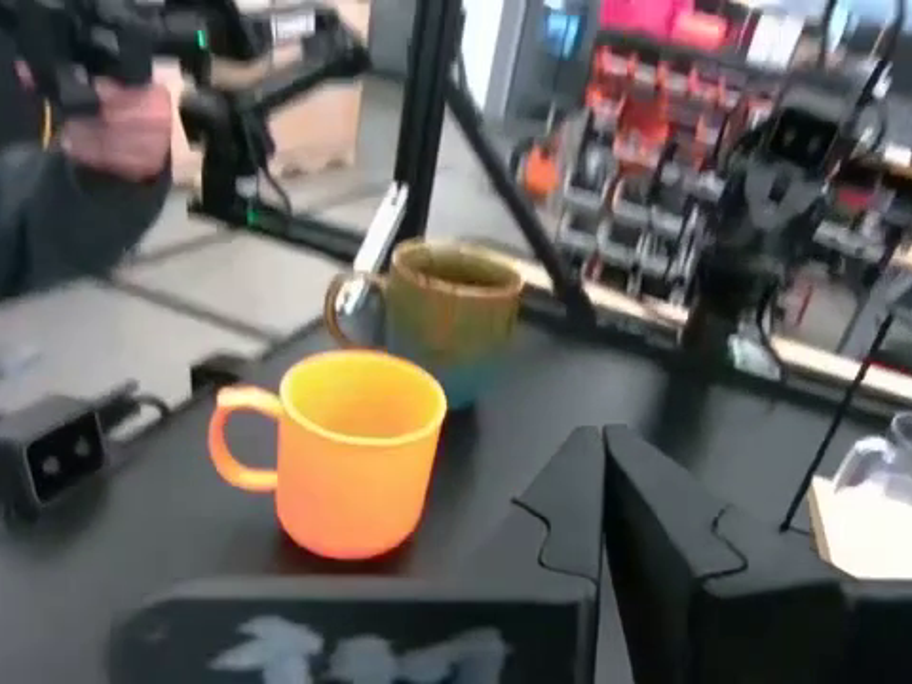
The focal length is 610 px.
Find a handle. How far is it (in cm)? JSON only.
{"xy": [255, 399], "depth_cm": 31.9}
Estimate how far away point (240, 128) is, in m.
0.703
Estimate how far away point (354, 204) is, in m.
3.650
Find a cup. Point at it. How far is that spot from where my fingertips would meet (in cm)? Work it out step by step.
Where the fingertips would meet: at (599, 446), depth ~ 10.9 cm
Cup: at (356, 407), depth ~ 36.9 cm
Ahead = object depth - fingertip depth = 36.9 - 10.9 = 26.0 cm
Right of the fingertips ~ -12.1 cm
Down from the fingertips ~ 2.1 cm
Distance = sqrt(ahead**2 + right**2 + down**2) = sqrt(26.0**2 + (-12.1)**2 + 2.1**2) = 28.8 cm
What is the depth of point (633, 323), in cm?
69.9
